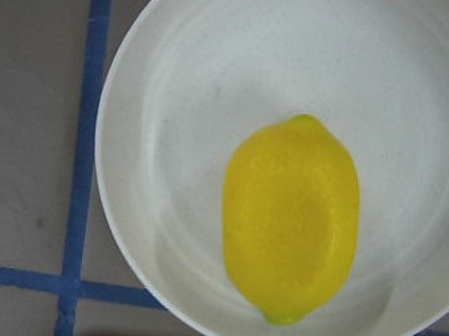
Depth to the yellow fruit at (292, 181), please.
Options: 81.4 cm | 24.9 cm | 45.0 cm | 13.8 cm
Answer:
24.9 cm
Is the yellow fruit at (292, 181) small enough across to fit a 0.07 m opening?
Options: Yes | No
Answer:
Yes
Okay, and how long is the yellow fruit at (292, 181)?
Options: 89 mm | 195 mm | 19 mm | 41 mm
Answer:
89 mm
